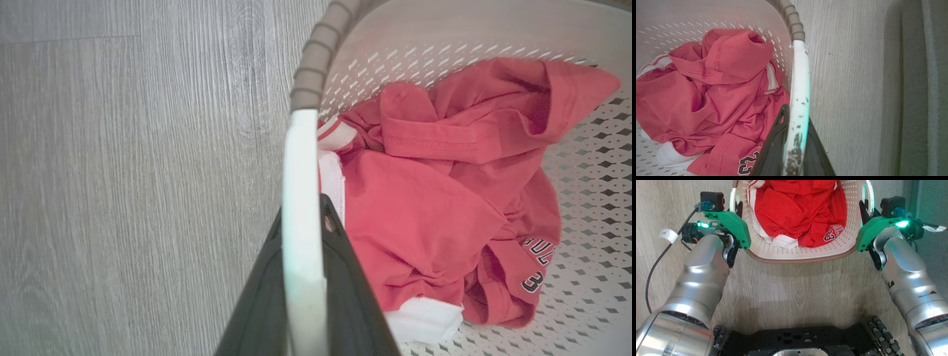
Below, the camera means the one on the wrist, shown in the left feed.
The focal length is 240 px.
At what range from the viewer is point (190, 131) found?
23.3 cm

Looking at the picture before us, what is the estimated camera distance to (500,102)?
0.179 metres

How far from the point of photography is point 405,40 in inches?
5.60

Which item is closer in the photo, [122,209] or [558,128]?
[558,128]

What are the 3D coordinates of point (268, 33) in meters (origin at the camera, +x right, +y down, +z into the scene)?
(-0.049, -0.144, 0.253)

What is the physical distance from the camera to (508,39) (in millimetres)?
151

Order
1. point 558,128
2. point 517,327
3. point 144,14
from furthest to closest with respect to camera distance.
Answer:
point 144,14 > point 517,327 > point 558,128

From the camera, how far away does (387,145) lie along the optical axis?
0.186 metres

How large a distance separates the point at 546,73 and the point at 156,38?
13.05 inches

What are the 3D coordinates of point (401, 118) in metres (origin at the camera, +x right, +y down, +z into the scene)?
(0.068, -0.040, 0.189)

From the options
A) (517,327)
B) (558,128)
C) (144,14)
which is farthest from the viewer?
(144,14)

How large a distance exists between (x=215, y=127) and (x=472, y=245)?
0.247m

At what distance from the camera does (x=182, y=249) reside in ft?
0.742

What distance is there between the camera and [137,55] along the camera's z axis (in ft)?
0.741

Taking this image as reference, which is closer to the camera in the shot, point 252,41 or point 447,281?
point 447,281

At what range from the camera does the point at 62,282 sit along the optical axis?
0.675ft

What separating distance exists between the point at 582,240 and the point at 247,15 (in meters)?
0.398

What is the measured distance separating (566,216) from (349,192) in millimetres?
229

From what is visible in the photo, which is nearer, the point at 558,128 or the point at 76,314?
the point at 558,128

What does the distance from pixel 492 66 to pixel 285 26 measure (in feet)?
0.649

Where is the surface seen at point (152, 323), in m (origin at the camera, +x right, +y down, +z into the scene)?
(-0.152, 0.144, 0.218)

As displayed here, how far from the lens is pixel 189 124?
9.18 inches

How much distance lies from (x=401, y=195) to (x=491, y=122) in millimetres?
88
